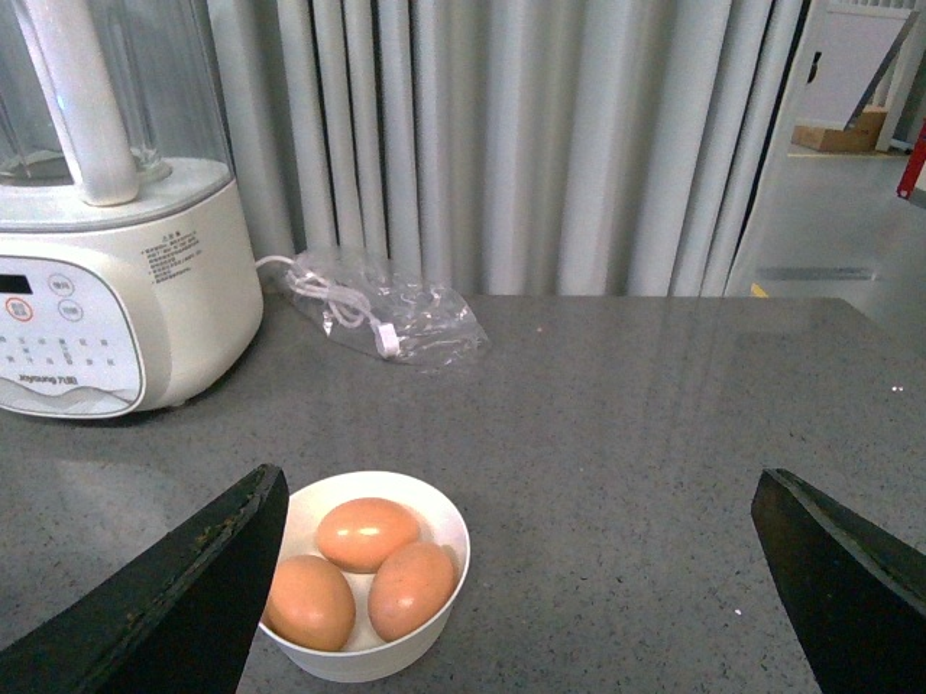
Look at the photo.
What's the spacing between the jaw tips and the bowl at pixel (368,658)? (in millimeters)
201
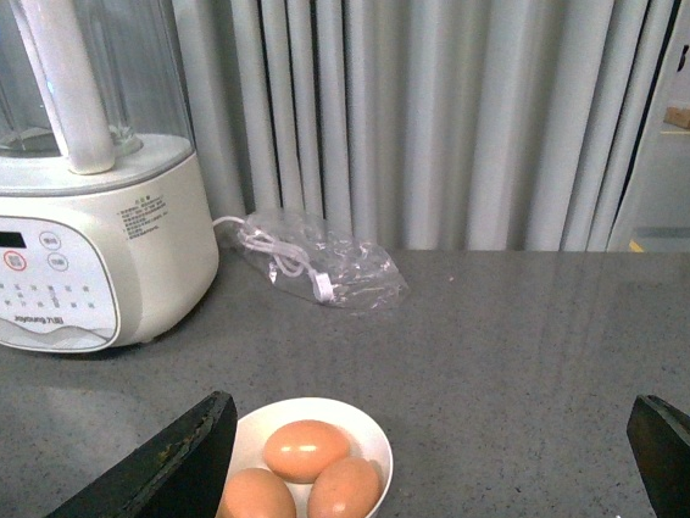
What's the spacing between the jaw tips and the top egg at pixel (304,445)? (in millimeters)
243
